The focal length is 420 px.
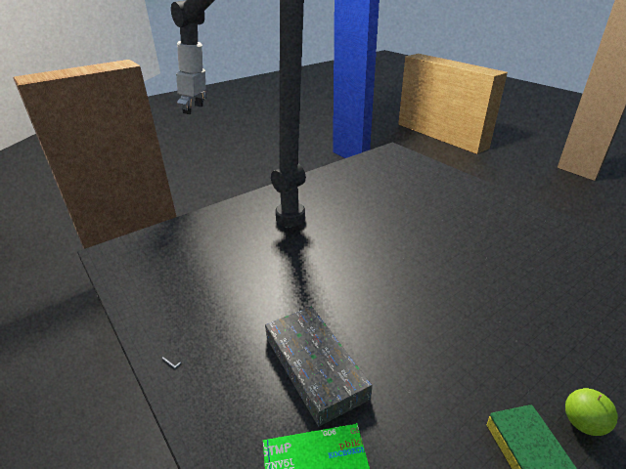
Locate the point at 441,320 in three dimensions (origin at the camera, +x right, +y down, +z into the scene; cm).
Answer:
(23.9, 16.1, 78.1)

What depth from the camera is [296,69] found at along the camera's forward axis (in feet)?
2.723

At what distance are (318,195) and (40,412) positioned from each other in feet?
4.106

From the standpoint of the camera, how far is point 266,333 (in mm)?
743

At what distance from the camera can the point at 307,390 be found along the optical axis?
2.044 feet

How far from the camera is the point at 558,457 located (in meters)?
0.543

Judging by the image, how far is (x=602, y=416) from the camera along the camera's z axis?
56.6 cm

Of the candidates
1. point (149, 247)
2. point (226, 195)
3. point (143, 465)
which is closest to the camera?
point (149, 247)

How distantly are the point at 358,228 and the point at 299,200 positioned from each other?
0.669 ft

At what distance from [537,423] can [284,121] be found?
2.301ft

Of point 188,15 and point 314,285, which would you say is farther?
point 188,15

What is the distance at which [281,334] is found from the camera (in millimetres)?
713

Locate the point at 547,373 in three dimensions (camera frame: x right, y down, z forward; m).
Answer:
(0.381, 0.227, 0.682)

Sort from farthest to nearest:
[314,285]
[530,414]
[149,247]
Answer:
[149,247]
[314,285]
[530,414]

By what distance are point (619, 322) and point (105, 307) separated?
0.974 m

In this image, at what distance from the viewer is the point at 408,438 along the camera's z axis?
598mm

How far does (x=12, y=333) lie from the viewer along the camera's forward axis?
177.6cm

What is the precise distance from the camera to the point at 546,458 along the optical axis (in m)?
0.543

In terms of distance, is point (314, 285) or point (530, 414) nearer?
point (530, 414)

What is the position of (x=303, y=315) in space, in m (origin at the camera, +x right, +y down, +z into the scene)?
(-0.017, 0.144, 0.749)

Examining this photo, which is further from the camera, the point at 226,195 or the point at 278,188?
the point at 226,195

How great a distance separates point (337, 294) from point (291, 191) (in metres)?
0.293

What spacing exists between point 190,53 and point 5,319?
153.4cm
